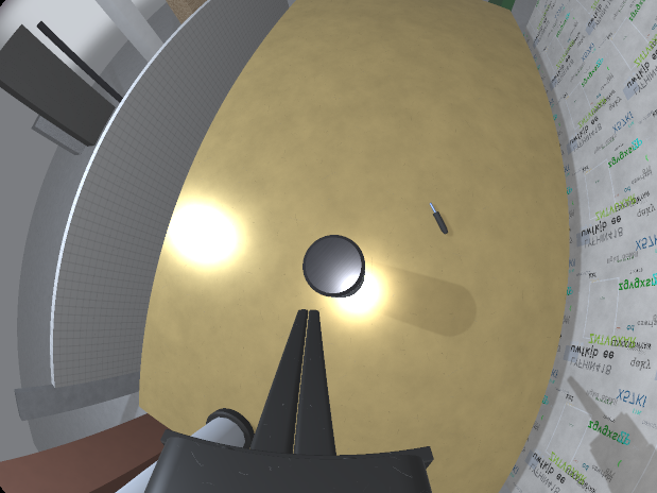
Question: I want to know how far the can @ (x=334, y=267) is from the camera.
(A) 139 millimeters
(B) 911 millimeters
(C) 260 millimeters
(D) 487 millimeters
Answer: (C) 260 millimeters

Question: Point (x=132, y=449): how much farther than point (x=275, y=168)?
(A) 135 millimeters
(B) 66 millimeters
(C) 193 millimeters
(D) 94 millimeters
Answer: (A) 135 millimeters

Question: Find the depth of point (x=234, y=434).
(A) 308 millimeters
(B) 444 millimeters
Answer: (A) 308 millimeters

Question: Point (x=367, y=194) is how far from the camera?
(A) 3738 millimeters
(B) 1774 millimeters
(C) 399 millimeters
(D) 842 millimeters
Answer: (C) 399 millimeters

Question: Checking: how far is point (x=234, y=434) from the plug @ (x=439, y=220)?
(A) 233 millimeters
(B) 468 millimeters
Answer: (B) 468 millimeters

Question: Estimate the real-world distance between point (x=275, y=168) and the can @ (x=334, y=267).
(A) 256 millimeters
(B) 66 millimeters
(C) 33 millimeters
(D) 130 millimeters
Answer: (A) 256 millimeters

